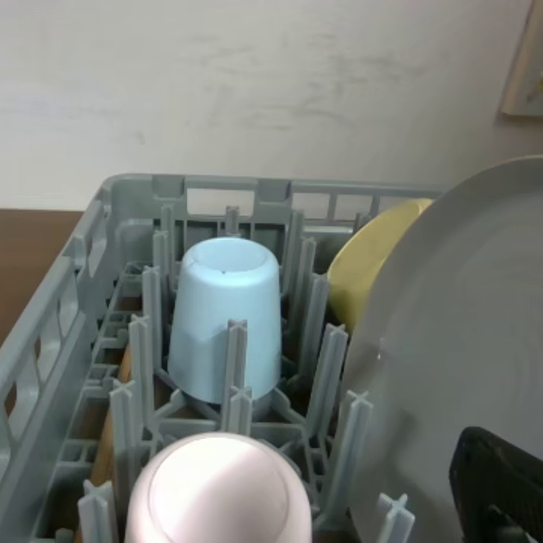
sideways move needed to align with the light-blue cup? 0.012m to the right
If the end effector travels 0.2m straight along where it's pointed, does it stop short of the grey plate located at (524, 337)? no
In this picture, the grey plate is left of the gripper or right? right
how far do I still have to push forward to be even with the light-blue cup around 0.176m
